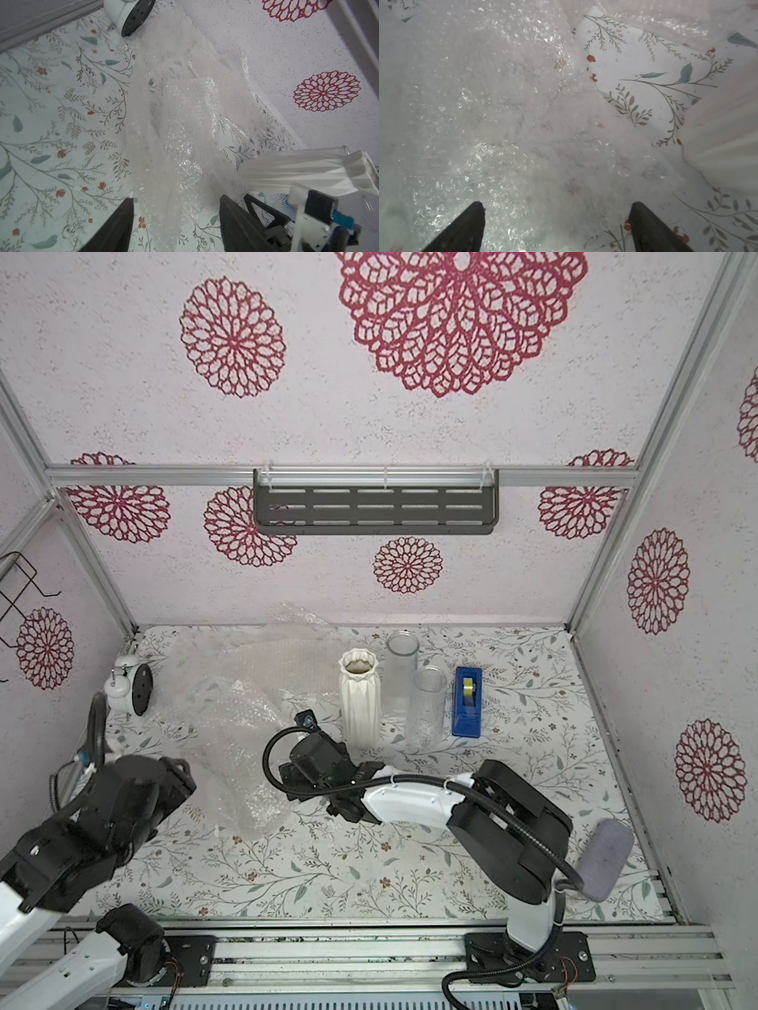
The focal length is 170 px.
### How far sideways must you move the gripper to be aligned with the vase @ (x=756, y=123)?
11.5 cm right

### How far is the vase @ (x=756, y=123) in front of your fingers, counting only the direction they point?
Approx. 2.7 cm

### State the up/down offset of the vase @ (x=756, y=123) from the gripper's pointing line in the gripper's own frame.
3.8 cm up

